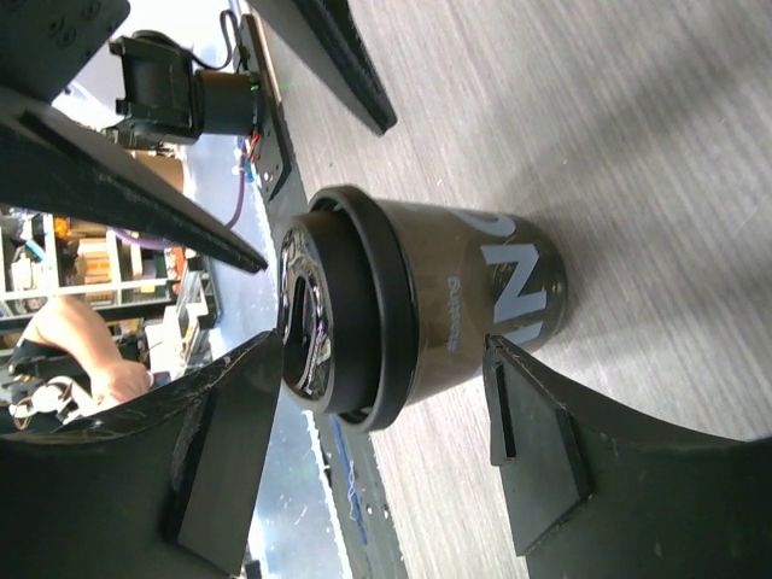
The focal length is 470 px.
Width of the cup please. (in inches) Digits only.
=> 2.9
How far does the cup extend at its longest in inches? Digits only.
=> 4.4
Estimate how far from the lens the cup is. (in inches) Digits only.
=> 5.5
